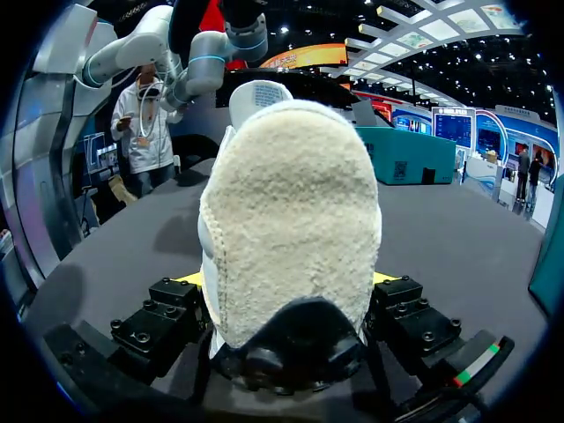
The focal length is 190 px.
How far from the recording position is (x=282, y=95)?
0.481ft

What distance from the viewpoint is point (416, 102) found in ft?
16.342

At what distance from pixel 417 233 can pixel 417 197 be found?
0.170 metres

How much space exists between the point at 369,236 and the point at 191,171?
0.687 metres

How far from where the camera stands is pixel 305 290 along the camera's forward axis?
0.177 ft

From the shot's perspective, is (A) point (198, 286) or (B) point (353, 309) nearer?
(B) point (353, 309)

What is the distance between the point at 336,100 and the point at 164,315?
9.543 feet

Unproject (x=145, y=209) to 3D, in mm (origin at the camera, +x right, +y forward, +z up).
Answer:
(-281, 299, -13)

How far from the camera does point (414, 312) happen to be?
0.052 m

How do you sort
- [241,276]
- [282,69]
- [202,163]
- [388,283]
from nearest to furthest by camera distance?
[241,276] < [388,283] < [202,163] < [282,69]

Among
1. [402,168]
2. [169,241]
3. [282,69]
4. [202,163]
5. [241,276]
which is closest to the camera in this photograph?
[241,276]

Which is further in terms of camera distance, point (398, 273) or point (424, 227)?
point (424, 227)

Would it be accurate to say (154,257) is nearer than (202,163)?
Yes

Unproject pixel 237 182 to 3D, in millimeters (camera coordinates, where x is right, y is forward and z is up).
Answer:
(-15, 55, 6)

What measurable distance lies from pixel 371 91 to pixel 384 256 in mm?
7039

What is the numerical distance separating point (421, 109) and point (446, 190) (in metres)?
7.501

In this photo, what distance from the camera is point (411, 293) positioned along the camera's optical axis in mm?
63

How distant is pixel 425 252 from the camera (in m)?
0.163

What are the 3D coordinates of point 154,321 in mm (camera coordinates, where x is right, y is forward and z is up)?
(-48, 45, -44)

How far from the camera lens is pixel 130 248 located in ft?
0.585

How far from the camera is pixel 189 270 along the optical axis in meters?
0.156

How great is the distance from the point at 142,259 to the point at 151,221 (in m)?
0.112

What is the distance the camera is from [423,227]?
0.214 metres
